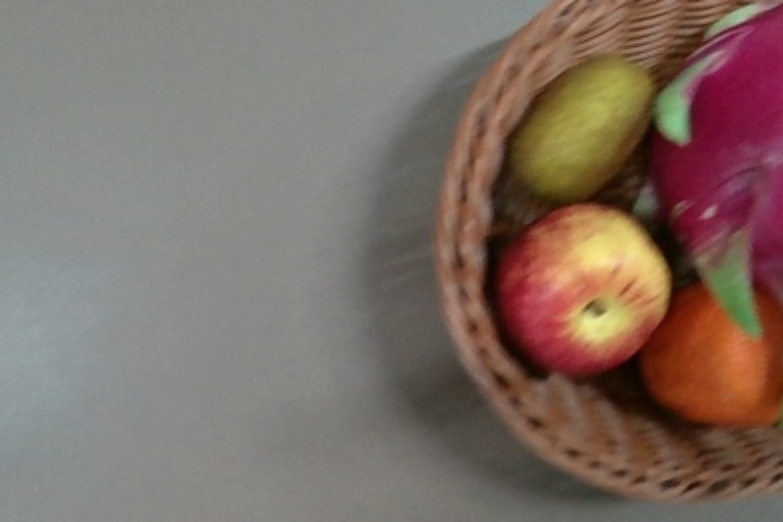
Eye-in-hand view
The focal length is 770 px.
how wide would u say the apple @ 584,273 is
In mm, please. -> It's about 70 mm across.
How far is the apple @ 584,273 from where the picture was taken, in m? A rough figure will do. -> 0.31 m.
